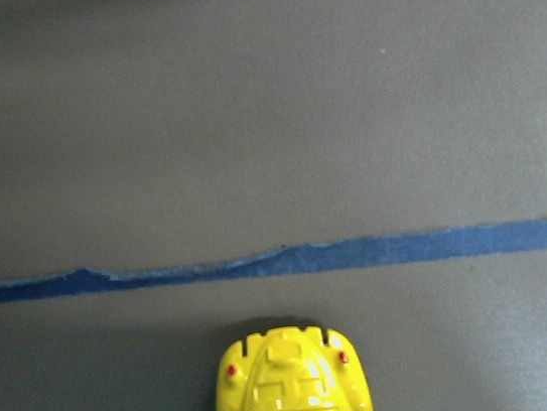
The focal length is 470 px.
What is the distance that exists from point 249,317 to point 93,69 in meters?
0.090

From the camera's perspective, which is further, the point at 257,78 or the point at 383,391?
the point at 383,391

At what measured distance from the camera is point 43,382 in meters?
0.157

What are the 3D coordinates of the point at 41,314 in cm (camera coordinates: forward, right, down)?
(15.1, -7.6, 3.6)

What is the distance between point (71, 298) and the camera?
149 millimetres

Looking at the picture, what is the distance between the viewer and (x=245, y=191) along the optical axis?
0.465 ft

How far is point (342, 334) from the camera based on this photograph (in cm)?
15.4

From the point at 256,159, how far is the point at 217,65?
0.029 metres

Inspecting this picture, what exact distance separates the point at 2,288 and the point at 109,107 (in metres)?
0.070

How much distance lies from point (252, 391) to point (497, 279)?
0.084 metres

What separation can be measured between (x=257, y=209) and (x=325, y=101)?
0.124 ft

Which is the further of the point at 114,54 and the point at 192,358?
the point at 192,358

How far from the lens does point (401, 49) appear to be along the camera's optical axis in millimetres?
133

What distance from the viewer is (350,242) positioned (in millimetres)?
146

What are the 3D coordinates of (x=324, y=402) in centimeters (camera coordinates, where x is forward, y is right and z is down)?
(12.9, 1.4, 5.4)

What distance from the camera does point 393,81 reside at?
135 mm

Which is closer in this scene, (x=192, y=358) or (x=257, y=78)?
(x=257, y=78)

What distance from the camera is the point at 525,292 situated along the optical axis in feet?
0.498

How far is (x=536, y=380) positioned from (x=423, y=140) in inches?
3.65

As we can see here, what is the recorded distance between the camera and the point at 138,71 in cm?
13.2

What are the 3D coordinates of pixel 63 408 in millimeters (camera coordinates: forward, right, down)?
(159, -73, 71)
